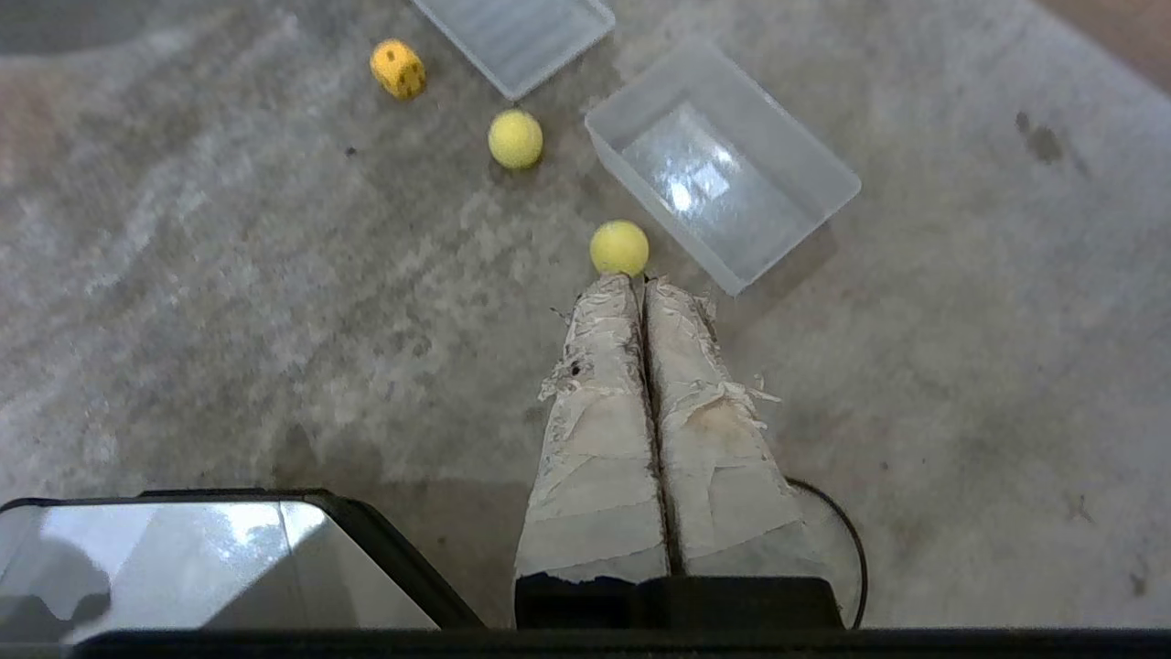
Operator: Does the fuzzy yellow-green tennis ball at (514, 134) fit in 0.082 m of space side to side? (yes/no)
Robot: Yes
